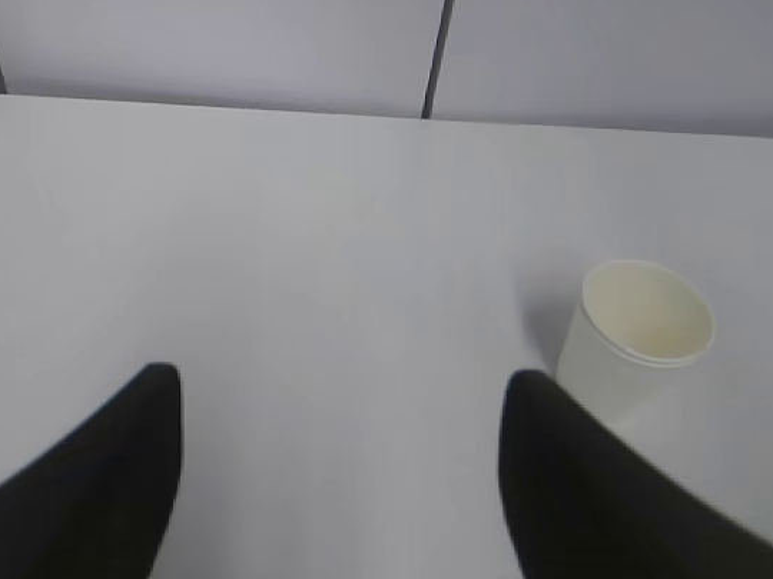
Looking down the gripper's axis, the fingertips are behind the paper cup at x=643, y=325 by 11.4 in.
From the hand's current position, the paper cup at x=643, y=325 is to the right.
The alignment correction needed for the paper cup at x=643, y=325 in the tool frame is 7.4 in to the right and 6.0 in down.
